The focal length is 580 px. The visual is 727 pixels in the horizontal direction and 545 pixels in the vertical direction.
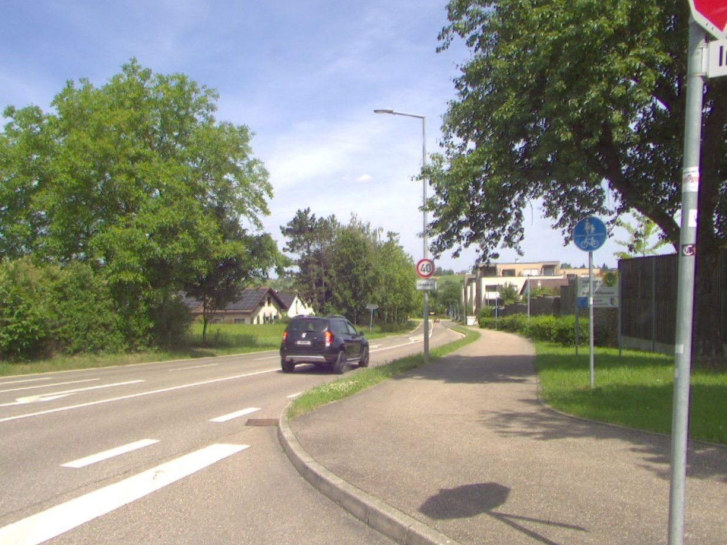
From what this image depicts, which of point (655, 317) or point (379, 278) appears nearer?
point (655, 317)

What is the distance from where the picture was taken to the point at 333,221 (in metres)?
76.2

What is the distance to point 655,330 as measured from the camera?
22.3 m

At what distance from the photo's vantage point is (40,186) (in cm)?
2298

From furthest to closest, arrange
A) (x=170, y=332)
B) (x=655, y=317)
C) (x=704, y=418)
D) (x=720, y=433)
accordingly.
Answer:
(x=170, y=332), (x=655, y=317), (x=704, y=418), (x=720, y=433)

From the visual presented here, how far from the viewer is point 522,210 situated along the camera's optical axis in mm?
13989

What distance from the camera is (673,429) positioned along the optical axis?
5.97 m

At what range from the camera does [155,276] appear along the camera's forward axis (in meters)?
23.7

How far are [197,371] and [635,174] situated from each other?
1262 centimetres

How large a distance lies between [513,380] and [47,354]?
1450 cm

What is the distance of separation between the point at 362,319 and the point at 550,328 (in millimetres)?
47082

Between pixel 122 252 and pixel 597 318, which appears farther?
pixel 597 318

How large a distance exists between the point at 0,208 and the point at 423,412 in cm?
2176

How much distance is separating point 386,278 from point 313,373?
5739 cm

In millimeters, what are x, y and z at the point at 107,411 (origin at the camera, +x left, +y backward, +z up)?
(4234, -9243, -2196)

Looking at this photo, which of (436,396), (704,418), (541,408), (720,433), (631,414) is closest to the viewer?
(720,433)

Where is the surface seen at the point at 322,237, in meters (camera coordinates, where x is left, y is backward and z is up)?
(4.99, -69.75, 3.95)

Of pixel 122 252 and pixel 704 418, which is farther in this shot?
pixel 122 252

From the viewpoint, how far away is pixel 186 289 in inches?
1030

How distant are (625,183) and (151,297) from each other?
16902 millimetres

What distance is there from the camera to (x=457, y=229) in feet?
47.0

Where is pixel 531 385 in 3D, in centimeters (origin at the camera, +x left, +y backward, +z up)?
(-327, -1150, -214)

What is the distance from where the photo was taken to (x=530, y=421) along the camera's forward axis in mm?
7209
